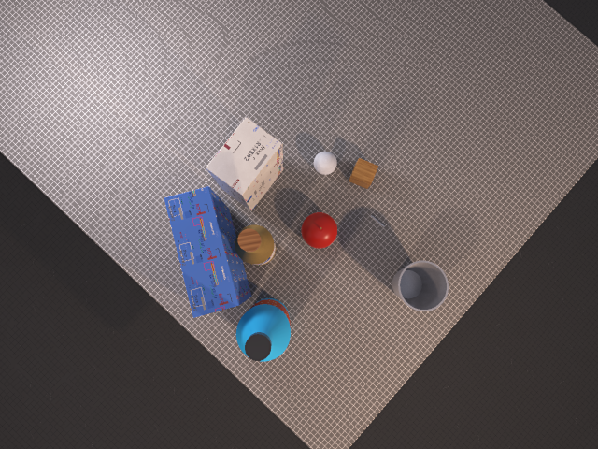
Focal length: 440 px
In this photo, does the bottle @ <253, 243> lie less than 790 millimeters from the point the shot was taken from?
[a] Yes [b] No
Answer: a
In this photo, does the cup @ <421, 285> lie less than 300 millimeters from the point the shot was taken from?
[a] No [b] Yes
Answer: a
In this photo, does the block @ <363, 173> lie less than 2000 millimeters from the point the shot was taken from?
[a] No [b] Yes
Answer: b
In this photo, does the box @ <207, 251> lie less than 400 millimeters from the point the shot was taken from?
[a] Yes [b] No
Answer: b
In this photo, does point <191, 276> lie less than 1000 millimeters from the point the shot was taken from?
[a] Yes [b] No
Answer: a
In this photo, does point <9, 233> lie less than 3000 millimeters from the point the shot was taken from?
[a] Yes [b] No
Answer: a
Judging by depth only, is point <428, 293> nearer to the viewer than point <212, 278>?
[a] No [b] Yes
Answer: a
